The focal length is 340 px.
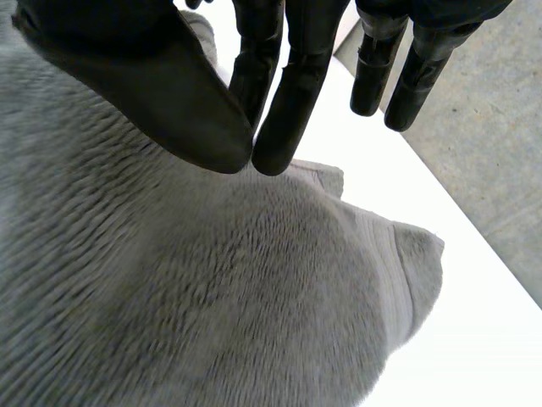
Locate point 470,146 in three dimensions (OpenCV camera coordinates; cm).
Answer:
(35.4, -9.5, 57.9)

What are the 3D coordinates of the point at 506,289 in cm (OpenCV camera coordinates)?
(33.3, 12.4, 46.0)

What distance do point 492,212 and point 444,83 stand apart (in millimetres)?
261

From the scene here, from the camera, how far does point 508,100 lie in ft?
1.78

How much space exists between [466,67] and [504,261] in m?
0.35

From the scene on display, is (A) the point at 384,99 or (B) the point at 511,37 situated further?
(A) the point at 384,99

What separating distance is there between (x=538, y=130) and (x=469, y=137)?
0.10 m

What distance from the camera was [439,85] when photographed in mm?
640

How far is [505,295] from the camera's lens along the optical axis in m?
0.45

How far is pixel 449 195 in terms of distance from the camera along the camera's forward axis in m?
0.59

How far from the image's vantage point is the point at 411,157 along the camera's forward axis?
24.35 inches

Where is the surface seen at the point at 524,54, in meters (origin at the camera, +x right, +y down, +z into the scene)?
(0.414, -0.235, 0.533)

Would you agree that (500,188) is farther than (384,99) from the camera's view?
No

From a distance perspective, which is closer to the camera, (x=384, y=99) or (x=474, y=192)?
(x=474, y=192)

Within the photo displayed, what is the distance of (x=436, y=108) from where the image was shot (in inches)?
25.12

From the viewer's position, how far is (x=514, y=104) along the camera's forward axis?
0.53 metres

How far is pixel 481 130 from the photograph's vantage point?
56.8 centimetres

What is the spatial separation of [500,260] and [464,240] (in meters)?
0.07

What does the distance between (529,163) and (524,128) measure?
57mm

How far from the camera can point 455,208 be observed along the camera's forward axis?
22.06 inches

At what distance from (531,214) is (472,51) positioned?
0.31 metres
